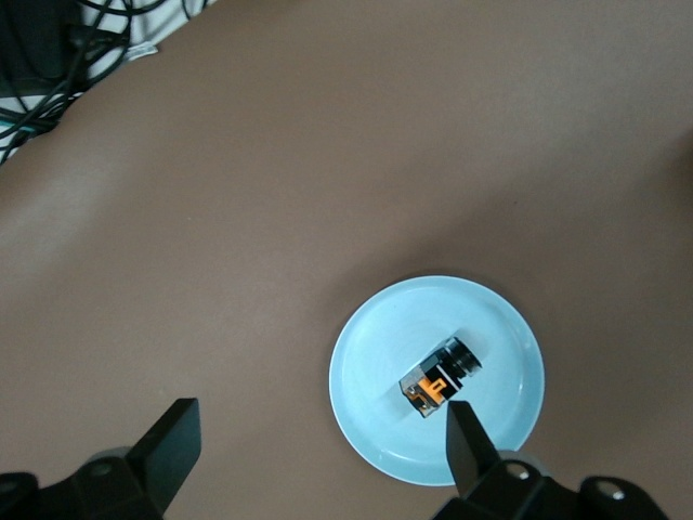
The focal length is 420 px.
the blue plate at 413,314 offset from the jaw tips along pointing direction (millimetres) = 209
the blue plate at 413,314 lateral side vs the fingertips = right
